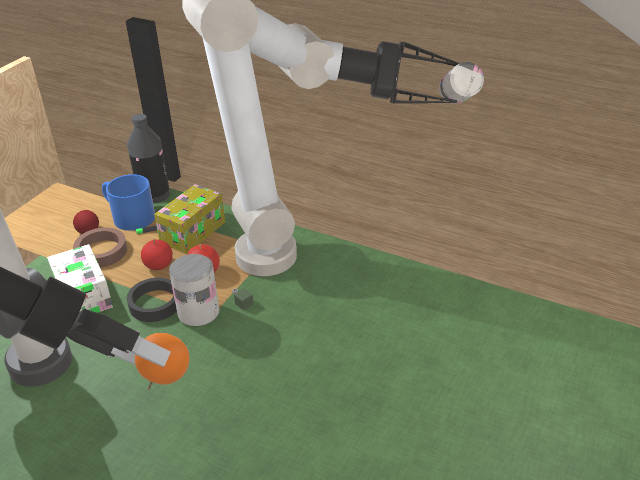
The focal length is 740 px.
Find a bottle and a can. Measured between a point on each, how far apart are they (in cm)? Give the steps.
Bottle: at (148, 157), depth ~ 154.0 cm
Can: at (194, 289), depth ~ 124.3 cm
Difference in the image plane ~ 29.3 cm
Depth difference = 154.0 - 124.3 = 29.7 cm
Straight-line distance = sqrt(difference in the image plane**2 + depth difference**2) = sqrt(29.3**2 + 29.7**2) = 41.7 cm
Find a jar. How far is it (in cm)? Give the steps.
Location: (461, 82)
Edges: (443, 97), (479, 68)
Size in the image = sqrt((479 - 443)**2 + (97 - 68)**2) = 46 px
True size ~ 8.9 cm
Depth = focal length * true size / size in the image = 740 * 8.9 / 46 = 143.2 cm
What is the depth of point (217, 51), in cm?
113.8
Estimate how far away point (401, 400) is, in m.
1.155
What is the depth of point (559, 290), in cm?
260.0
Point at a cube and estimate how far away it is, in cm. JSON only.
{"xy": [243, 299], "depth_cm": 131.6}
